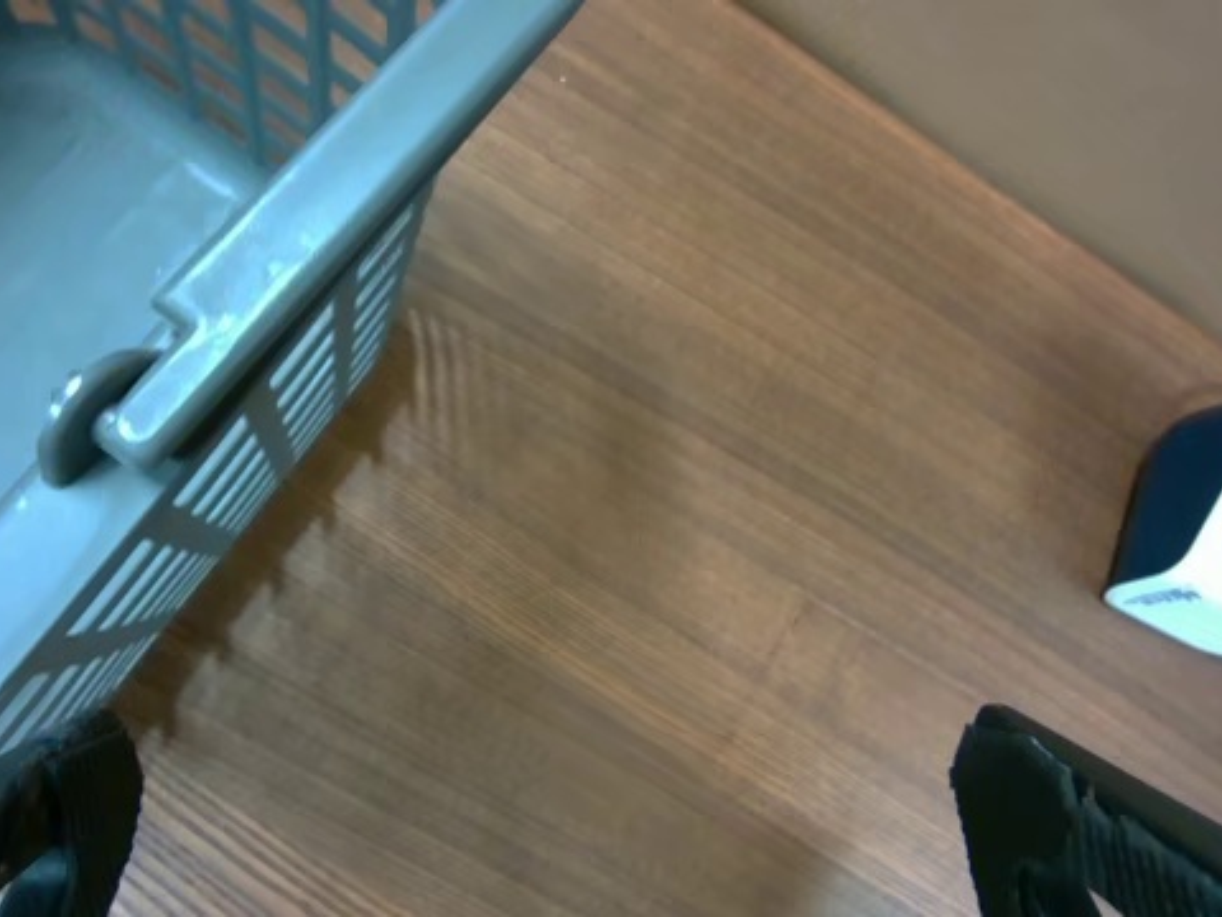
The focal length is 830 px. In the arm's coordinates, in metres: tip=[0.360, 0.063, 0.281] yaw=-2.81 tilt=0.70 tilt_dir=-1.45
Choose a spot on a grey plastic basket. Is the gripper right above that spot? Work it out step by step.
Grey plastic basket: pixel (8, 187)
Spot straight below the gripper: (432, 677)
Offset right in the picture ≈ -0.195 m
Offset up in the picture ≈ 0.207 m
Picture right, in the arm's axes = (cos(yaw), sin(yaw)) = (cos(-2.81), sin(-2.81)) = (-0.946, -0.326)
Picture up, in the arm's axes = (-sin(yaw), cos(yaw)) = (0.326, -0.946)
Move = offset right × picture right + offset up × picture up = -0.195 × (-0.946, -0.326) + 0.207 × (0.326, -0.946) = (0.252, -0.132) m
Target = tip + move = (0.360, 0.063) + (0.252, -0.132) = (0.612, -0.069) m
Length of the move = √(0.252² + (-0.132)²) = 0.284 m
Lined up (within 0.02 m)? 0.284 ≥ 0.02, so no
